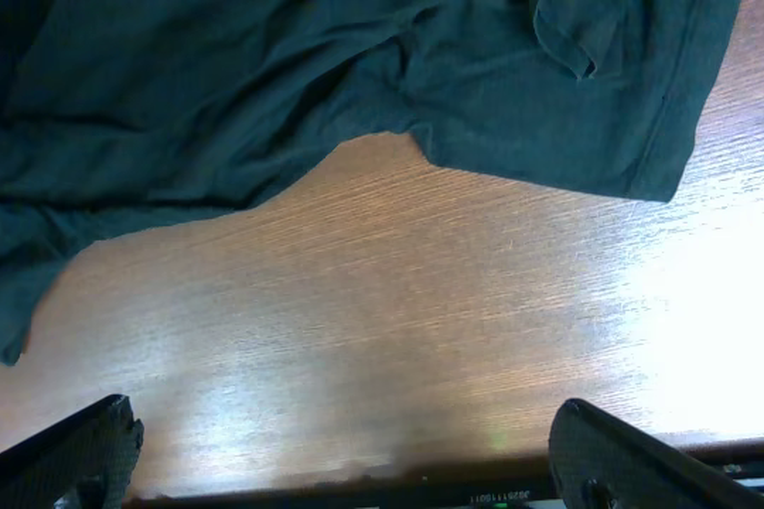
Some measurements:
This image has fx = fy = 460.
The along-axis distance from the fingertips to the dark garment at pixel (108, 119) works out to 26cm.
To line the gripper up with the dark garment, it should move 17cm left and 2cm up.
